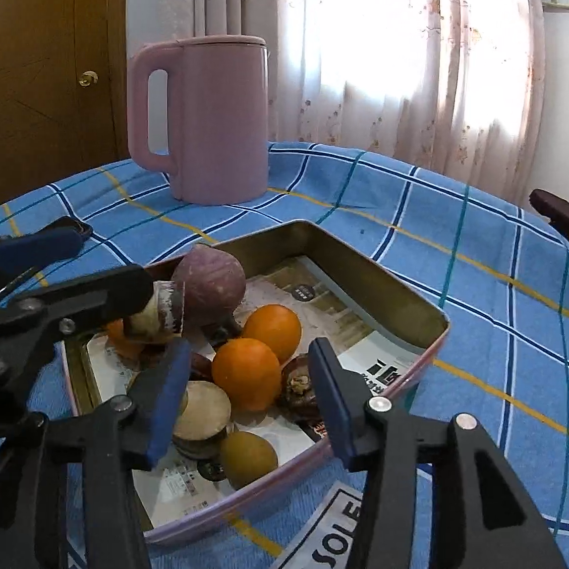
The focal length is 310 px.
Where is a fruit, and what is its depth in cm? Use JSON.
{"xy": [245, 366], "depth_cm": 14.0}
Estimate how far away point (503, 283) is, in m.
0.237
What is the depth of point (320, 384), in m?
0.096
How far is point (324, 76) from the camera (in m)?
0.892
